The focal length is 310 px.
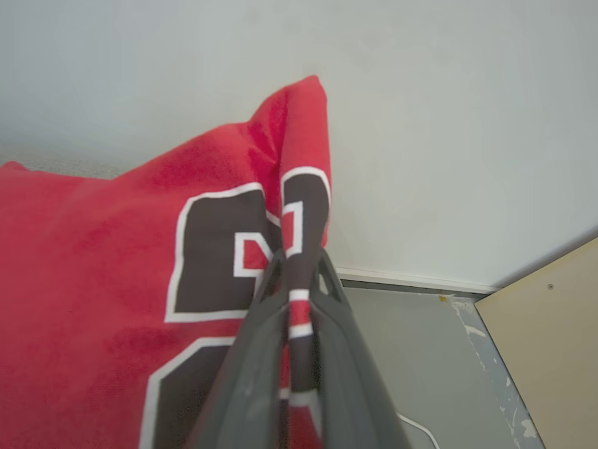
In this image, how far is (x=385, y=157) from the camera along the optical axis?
0.395 meters

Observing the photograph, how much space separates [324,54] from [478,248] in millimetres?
491

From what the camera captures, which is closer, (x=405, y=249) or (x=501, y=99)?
(x=501, y=99)

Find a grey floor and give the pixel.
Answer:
[410,349]

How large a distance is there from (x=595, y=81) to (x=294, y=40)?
374mm

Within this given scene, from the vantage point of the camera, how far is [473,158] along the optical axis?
0.419 meters

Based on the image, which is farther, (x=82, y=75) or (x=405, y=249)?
(x=405, y=249)

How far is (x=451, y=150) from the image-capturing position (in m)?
0.403

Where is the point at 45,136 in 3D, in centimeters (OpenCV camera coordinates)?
(-25.2, -8.8, 31.0)

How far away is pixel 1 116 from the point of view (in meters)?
0.289

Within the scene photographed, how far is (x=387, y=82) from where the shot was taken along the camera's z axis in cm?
32.4

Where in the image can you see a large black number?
(211, 249)

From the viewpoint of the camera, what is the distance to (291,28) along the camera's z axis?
10.88 inches

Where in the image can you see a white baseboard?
(410, 279)

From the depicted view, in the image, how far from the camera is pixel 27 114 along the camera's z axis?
0.292 metres

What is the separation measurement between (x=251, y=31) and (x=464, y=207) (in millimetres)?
409

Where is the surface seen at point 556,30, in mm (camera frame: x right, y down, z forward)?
(270, -204, 307)

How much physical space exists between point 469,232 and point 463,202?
0.095 metres

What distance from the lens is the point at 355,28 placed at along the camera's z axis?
283 mm

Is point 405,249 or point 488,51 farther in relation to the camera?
point 405,249
